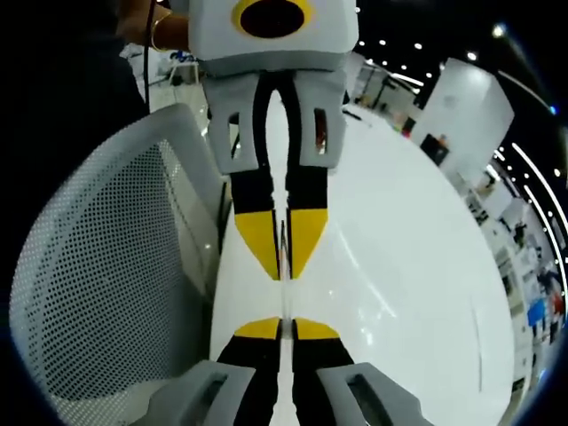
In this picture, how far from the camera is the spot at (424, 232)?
35.3 cm
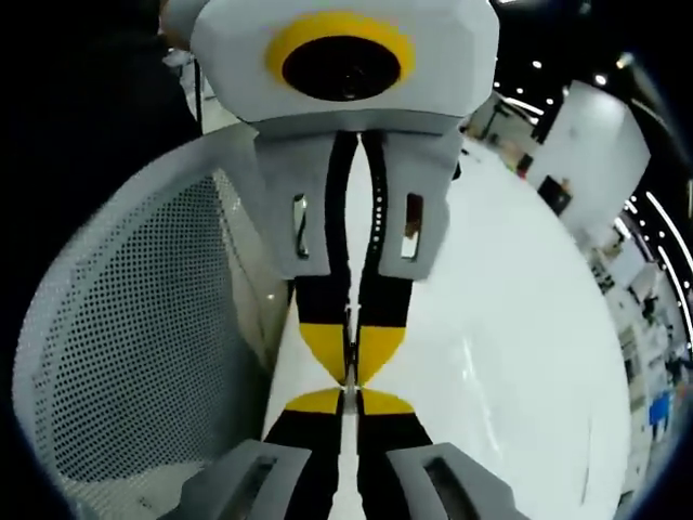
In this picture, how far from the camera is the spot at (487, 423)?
17.5 cm
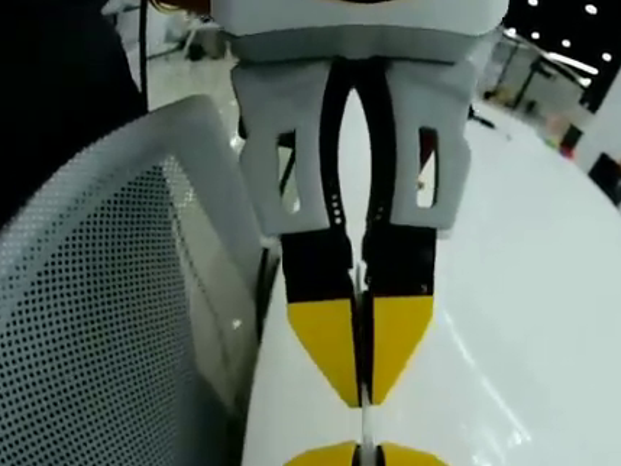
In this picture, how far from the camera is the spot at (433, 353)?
22.9 cm
